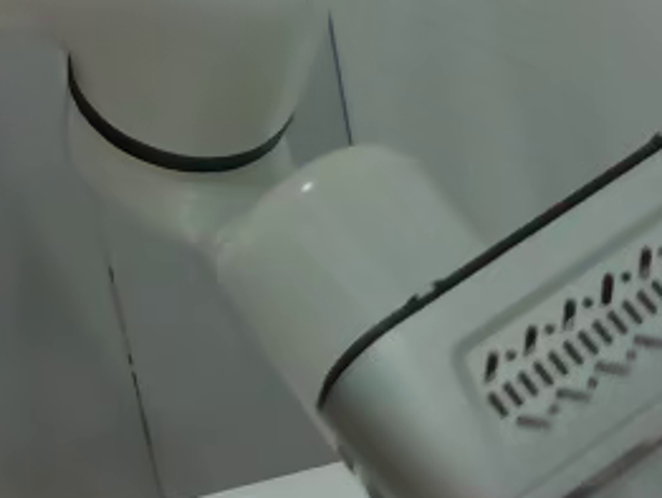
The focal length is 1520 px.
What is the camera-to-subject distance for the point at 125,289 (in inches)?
84.56

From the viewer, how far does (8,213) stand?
6.916ft

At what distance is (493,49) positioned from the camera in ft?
5.106

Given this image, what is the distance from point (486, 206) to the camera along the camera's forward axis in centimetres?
167.6

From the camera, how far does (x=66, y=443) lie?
2211mm

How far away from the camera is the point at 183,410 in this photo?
221.2 cm

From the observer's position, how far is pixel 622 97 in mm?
1306

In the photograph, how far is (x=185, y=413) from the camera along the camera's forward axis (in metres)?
2.213

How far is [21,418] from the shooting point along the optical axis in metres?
2.183

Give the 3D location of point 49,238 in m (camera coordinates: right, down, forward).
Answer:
(-0.388, -0.014, 2.129)
